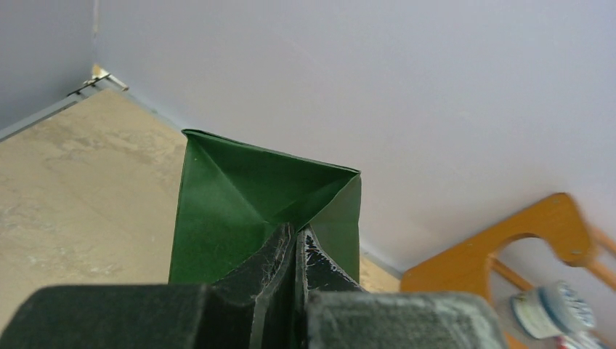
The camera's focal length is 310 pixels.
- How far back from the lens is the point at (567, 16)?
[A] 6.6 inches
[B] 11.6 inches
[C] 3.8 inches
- B
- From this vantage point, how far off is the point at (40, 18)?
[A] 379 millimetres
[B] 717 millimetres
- A
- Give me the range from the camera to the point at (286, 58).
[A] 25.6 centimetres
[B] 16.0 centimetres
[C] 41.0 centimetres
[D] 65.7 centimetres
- C
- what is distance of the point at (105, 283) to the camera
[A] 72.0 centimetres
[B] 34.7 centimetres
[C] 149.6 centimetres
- B
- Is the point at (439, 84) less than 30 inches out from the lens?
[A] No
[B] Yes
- B
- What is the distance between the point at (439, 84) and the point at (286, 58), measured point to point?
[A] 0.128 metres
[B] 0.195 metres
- B
